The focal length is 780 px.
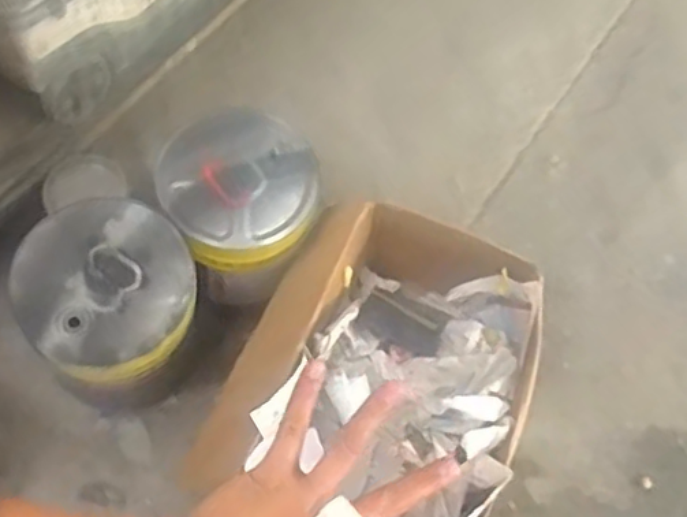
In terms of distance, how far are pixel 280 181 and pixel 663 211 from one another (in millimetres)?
901

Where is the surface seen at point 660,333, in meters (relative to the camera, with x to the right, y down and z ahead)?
(0.617, 0.143, 1.531)

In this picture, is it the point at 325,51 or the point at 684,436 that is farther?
the point at 325,51

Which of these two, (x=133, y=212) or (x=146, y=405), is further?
(x=146, y=405)

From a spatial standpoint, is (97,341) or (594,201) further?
(594,201)

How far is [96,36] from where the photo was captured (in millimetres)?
1399

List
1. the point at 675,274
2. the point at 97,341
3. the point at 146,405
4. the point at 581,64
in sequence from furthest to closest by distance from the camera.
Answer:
the point at 581,64, the point at 675,274, the point at 146,405, the point at 97,341

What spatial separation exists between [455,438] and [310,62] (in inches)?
37.47

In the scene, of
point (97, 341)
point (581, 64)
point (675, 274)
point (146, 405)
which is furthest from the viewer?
point (581, 64)

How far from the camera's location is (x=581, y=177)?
1735 mm

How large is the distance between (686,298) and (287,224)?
84.8 cm

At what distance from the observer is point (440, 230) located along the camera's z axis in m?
1.280

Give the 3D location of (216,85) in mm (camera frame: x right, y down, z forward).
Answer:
(-270, -368, 1637)

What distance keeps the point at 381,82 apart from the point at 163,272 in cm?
82.3

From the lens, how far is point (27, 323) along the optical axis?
1119 mm

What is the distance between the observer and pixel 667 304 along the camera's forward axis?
61.40 inches

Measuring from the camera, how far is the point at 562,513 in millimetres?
1377

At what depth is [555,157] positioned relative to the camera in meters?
1.761

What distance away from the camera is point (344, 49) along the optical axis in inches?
69.62

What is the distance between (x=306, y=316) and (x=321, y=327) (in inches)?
1.13

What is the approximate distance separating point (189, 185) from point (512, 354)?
0.572m

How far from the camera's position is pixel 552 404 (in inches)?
57.50

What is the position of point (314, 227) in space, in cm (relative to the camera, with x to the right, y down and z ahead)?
(-4.9, -5.3, 131.2)
